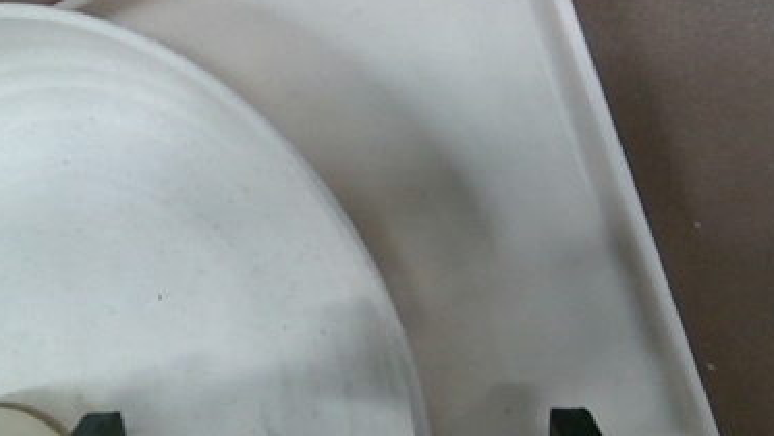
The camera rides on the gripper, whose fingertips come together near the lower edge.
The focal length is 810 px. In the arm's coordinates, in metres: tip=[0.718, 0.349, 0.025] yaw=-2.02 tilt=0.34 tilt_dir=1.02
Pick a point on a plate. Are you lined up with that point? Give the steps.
Plate: pixel (9, 204)
Where the gripper would land: (376, 390)
Error right in the image ≈ -0.102 m
Error up in the image ≈ 0.039 m
Image right, in the arm's axes = (cos(yaw), sin(yaw)) = (cos(-2.02), sin(-2.02)) = (-0.434, -0.901)
Image up, in the arm's axes = (-sin(yaw), cos(yaw)) = (0.901, -0.434)
Move = error right × image right + error up × image up = -0.102 × (-0.434, -0.901) + 0.039 × (0.901, -0.434) = (0.079, 0.075) m
New position = tip + move = (0.718, 0.349) + (0.079, 0.075) = (0.797, 0.424) m
Distance to move = √(0.079² + 0.075²) = 0.109 m
Lined up (within 0.02 m)? 0.109 ≥ 0.02, so no
